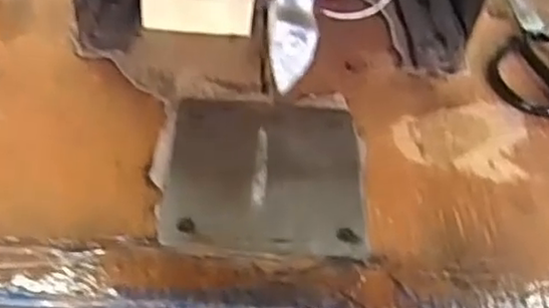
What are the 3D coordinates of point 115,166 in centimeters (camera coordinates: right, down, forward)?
(-10.3, 0.8, 44.9)

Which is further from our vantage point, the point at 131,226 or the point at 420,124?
the point at 420,124

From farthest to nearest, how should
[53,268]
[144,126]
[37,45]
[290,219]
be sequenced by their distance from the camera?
[37,45]
[144,126]
[290,219]
[53,268]

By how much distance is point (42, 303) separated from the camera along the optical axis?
37.5 cm

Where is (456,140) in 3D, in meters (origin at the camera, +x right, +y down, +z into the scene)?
(0.130, -0.010, 0.500)

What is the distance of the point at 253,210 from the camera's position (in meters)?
0.433

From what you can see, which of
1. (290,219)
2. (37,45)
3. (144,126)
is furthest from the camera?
(37,45)

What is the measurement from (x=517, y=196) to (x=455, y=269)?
3.30 inches

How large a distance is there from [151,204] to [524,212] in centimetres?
24.1

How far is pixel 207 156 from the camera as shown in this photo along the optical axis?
461 millimetres

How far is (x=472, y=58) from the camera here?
1.874 feet

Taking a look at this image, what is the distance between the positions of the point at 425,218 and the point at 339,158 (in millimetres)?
70

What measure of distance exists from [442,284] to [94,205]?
21.3 cm

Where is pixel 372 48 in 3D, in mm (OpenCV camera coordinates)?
(80, -86, 565)

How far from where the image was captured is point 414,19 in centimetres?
59.3

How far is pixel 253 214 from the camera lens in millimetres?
430

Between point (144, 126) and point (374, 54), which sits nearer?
point (144, 126)

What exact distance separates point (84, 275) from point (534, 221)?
0.282 metres

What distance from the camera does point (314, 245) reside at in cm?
41.9

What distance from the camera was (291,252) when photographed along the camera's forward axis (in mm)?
412

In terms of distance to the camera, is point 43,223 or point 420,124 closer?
point 43,223

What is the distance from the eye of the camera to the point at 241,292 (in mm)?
391

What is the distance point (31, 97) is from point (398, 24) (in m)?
0.303
